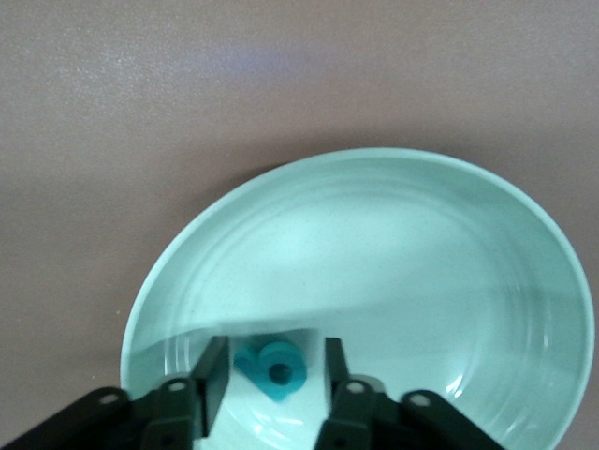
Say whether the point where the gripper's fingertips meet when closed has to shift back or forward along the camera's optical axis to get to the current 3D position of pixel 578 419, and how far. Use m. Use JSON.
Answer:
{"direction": "forward", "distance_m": 0.035}

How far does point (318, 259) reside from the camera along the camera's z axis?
15.8cm

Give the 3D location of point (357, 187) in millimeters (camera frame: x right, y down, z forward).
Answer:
(22, -15, 142)

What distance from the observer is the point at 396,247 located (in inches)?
6.26

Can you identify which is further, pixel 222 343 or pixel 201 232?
pixel 222 343

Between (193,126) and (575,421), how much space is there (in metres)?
0.251

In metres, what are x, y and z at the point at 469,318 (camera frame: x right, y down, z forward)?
(0.080, 0.044, 0.171)

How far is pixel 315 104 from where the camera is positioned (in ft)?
0.475

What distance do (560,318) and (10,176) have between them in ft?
0.782

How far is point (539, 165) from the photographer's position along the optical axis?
0.518ft

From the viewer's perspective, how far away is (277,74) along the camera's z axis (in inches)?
5.55

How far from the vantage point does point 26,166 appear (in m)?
0.144

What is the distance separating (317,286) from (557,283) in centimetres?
10.0

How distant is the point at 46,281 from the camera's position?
158 millimetres

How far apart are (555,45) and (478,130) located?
4.3 cm

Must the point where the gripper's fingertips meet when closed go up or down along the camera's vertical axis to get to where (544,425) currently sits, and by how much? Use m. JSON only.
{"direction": "down", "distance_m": 0.034}

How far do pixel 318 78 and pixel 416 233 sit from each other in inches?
3.01

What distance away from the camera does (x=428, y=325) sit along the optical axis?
0.171 metres

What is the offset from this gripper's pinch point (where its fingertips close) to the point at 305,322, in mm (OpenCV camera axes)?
(13, -16, 2)

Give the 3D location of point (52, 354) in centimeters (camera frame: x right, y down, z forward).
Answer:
(-11.7, 6.0, 16.8)

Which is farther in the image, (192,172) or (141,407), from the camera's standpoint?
(192,172)

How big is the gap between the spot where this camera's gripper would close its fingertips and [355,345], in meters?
0.037

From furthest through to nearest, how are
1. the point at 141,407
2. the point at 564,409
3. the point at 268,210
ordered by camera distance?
the point at 564,409 > the point at 268,210 > the point at 141,407

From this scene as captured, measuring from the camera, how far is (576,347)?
0.512ft

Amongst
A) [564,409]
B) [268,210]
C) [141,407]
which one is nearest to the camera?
[141,407]

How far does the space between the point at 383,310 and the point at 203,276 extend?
0.082 m

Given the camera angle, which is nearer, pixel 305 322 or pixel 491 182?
pixel 491 182
